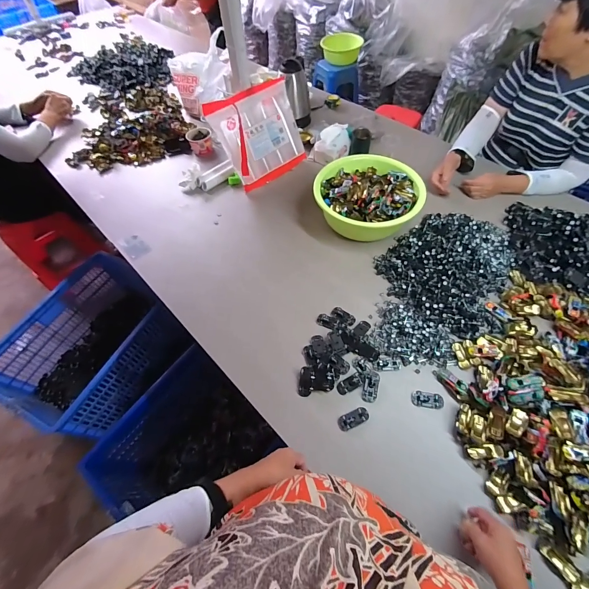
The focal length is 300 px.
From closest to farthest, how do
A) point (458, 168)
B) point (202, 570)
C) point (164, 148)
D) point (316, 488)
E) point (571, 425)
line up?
point (202, 570) → point (316, 488) → point (571, 425) → point (458, 168) → point (164, 148)

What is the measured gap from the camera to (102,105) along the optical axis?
1.39 m

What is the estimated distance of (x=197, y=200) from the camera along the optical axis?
3.445 feet

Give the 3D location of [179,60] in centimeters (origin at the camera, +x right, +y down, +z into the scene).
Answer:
(-47.3, -96.5, 121.8)

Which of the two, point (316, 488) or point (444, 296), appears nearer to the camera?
point (316, 488)

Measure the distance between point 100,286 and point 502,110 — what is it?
6.056ft

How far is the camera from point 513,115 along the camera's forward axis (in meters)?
1.06

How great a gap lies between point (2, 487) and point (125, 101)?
1.74m

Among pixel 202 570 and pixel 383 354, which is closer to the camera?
pixel 202 570

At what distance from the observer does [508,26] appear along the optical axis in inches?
72.75

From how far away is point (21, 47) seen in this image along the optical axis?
69.88 inches

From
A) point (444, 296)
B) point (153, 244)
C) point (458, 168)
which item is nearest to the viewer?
point (444, 296)

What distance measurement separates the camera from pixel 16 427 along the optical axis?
1326 millimetres

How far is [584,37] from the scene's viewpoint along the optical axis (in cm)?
77.8

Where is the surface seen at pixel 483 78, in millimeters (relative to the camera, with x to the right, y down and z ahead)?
(1324, -1507, 2062)

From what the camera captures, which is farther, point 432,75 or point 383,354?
point 432,75

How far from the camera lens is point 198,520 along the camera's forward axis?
15.03 inches

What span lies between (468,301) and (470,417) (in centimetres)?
29.6

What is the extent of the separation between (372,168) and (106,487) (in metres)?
1.33

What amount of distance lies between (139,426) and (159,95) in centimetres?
145.7

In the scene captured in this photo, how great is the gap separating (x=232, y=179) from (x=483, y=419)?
102.1 cm

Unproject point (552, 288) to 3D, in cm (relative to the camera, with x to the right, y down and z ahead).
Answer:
(71.9, -1.6, 82.3)

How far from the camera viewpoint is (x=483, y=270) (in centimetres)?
84.4
